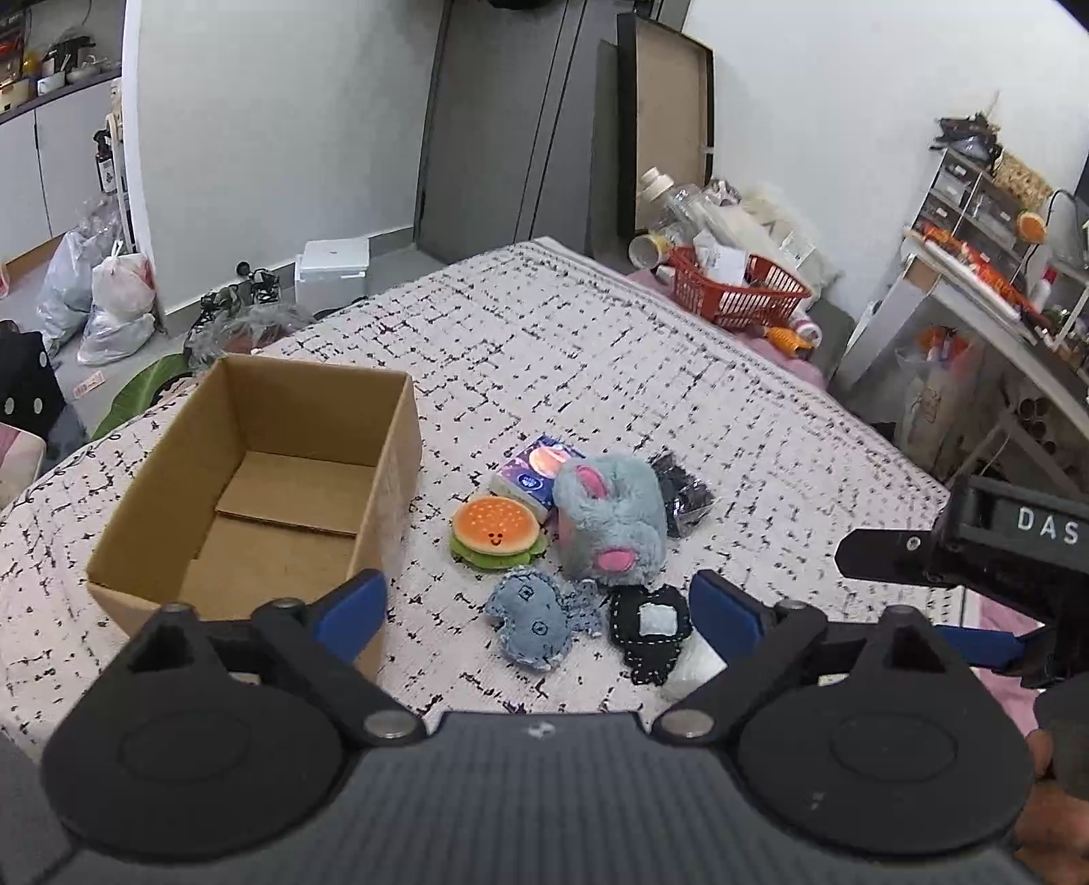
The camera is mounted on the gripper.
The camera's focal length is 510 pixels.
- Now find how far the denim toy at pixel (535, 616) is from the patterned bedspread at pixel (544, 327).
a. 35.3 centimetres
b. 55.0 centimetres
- a
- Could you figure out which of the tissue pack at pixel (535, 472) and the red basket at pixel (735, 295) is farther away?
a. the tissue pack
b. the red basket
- b
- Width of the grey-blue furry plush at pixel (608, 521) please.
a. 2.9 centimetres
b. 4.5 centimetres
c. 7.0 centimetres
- c
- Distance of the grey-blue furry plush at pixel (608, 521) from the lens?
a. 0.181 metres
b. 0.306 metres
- b
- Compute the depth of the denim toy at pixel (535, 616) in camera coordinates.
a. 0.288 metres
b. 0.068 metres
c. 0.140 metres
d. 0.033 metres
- a
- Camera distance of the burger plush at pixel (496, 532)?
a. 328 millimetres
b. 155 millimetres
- a
